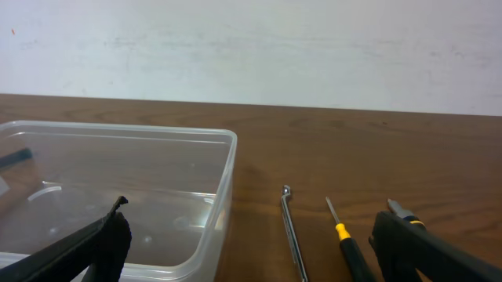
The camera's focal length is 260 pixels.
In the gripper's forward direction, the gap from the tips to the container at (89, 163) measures 9 in.
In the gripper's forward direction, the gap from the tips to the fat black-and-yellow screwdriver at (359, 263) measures 4 in.
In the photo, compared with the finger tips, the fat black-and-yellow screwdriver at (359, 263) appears lower.
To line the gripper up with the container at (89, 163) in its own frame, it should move 9 in to the left and 4 in down.
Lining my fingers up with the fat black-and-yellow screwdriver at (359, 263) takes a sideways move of 4 in to the right.
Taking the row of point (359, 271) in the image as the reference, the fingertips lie above it.
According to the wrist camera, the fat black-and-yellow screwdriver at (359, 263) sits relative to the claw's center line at 6 in down.
